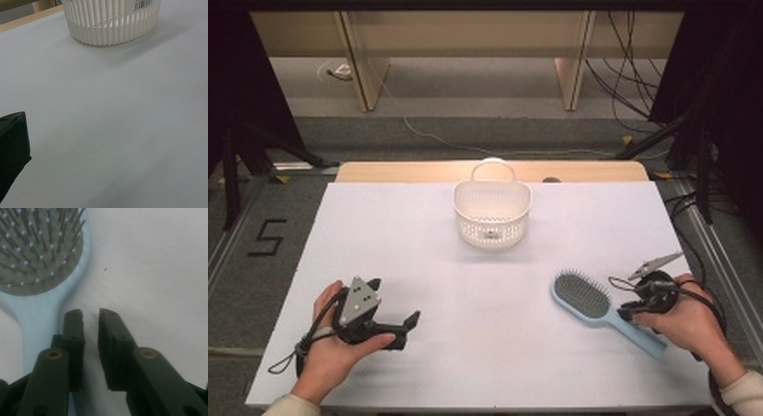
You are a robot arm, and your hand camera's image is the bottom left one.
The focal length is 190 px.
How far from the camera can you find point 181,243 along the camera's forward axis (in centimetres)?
13.0

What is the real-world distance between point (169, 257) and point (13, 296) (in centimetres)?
9.8

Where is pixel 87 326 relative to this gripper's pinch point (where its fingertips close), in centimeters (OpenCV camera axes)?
(-0.1, 0.2, 0.5)

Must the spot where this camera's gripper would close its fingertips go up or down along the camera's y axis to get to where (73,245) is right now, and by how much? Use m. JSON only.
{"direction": "up", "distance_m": 0.039}

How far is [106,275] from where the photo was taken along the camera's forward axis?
4.82 inches

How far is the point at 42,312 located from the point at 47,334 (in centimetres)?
1.1

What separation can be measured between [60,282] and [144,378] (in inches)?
2.27

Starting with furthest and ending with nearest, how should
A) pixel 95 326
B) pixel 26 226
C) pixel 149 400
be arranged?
pixel 95 326, pixel 26 226, pixel 149 400

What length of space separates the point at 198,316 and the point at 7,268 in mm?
113

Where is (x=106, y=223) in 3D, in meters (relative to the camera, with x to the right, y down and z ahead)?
(0.002, -0.060, 0.128)

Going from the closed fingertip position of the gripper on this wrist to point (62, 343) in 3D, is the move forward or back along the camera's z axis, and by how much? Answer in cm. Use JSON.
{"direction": "back", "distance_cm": 4.0}

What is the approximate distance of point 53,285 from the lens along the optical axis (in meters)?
0.091

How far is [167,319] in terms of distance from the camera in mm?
123

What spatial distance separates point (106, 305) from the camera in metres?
0.120

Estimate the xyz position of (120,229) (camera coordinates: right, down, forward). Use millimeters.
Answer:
(10, -54, 128)

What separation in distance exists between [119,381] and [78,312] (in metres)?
0.037

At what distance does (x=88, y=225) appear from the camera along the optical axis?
0.394ft

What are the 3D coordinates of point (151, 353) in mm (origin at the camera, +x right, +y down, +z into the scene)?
(17, 15, 72)

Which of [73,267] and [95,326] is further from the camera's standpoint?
[95,326]

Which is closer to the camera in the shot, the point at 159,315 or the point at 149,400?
the point at 149,400

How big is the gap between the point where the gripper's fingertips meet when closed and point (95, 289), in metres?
0.023

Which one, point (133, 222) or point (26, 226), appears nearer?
point (26, 226)

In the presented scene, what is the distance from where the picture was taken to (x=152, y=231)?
13.0 cm

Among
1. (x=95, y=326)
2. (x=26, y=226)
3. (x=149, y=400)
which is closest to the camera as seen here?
(x=149, y=400)

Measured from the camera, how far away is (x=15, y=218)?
83 millimetres

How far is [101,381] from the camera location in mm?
116

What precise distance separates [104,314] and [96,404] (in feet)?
0.195
